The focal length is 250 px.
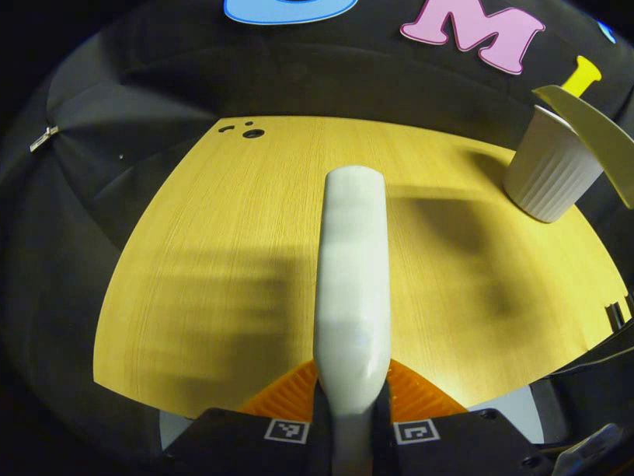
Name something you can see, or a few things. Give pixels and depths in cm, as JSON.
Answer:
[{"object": "broom", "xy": [353, 273], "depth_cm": 11.3}]

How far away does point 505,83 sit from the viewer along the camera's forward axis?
1.290 ft

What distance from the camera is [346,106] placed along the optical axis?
59.3cm

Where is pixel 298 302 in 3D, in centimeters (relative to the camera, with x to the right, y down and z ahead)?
(-2.2, 8.3, 27.6)

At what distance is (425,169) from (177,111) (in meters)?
0.686

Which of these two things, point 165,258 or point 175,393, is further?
point 165,258

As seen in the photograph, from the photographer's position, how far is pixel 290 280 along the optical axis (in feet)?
0.970

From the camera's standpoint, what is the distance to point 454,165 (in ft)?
1.635

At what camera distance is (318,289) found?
0.379 ft

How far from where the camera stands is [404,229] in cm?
35.6

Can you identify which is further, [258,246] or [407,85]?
[407,85]

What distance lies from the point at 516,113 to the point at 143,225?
985 mm

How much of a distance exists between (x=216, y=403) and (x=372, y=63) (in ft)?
2.512

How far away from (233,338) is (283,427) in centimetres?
20.3

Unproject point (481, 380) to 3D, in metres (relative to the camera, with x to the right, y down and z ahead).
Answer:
(0.187, 0.192, 0.198)

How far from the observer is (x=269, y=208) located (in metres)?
0.378

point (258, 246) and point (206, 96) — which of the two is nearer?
point (258, 246)

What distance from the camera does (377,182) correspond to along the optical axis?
140mm
